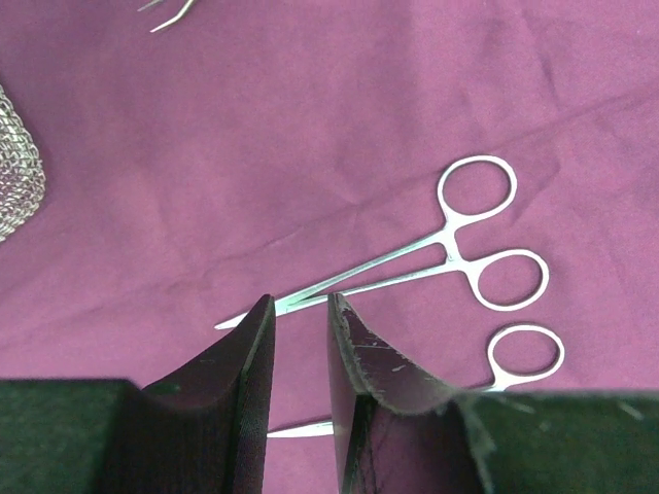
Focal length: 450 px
Is the surface at <347, 355> or the surface at <493, 317> the nearer one?
The surface at <347, 355>.
need distance the surface at <500, 261> to the surface at <503, 197>
Roughly is fine.
Roughly 0.03 m.
Can you tell how far the surface at <503, 197> is from the camera? Roughly is fine.
Roughly 0.19 m.
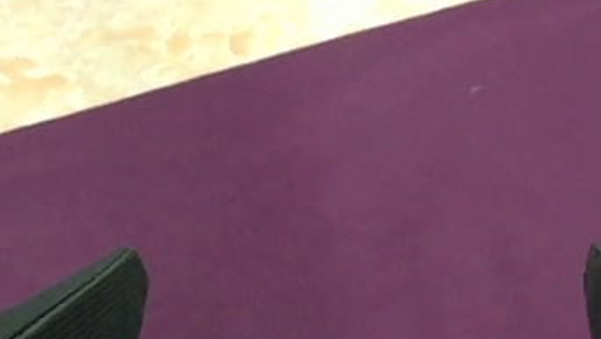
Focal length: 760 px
Is the surface at <97, 13> or the surface at <413, 195> the nearer one?
The surface at <413, 195>.
need distance the surface at <443, 208> to the surface at <44, 276>
Roughly is fine.
Roughly 0.20 m.
Can you tell how far the surface at <187, 218> is from the camera? Roughly is fine.
Roughly 0.40 m.
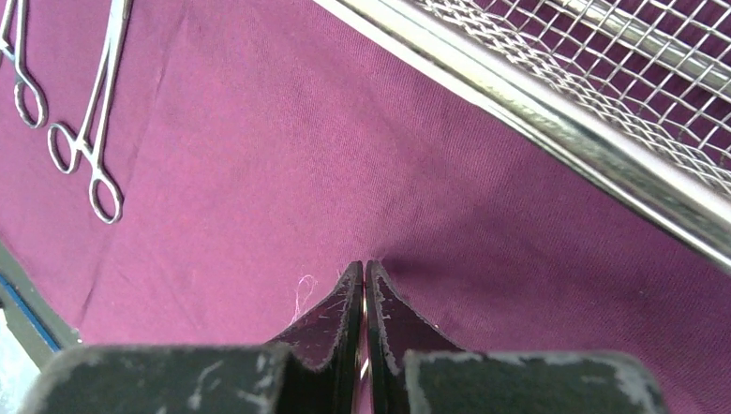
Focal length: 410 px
Is the surface at <123, 20> or the surface at <365, 66> the nearer one?
The surface at <365, 66>.
need distance the surface at <365, 66> to the surface at <204, 180>
Roughly is fine.
Roughly 0.10 m.
Can you tell how far the surface at <330, 78> is from the camera? Roughly is fine.
Roughly 0.14 m.
